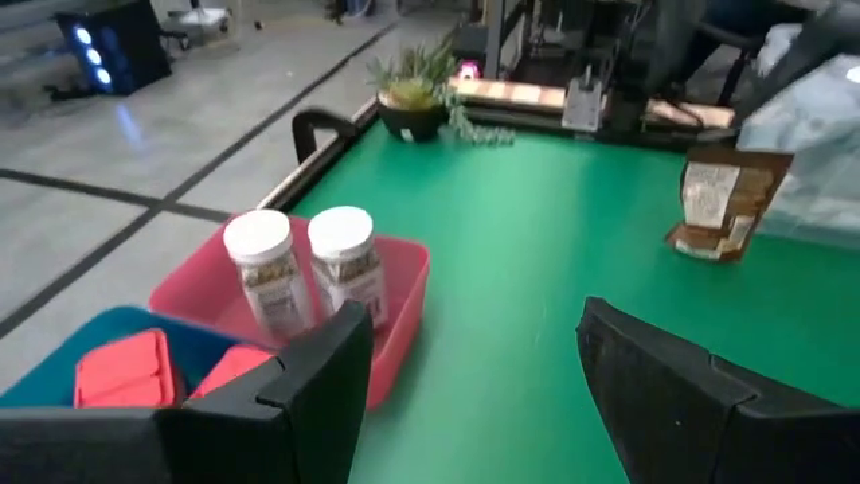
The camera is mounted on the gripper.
Suppose the lid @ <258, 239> was the goal and the gripper had been traveling to the right as the camera sees it. Has it overshot or stopped short?
Answer:
Overshot.
In a sideways sweep starting at the far right edge of the camera view, does the gripper line up with the lid after or before its current spot?
Answer:
After.
On a centred gripper, which side is a bumper pad against the blue tray @ <43, 389> least needed, left or right?
Answer:
Right.
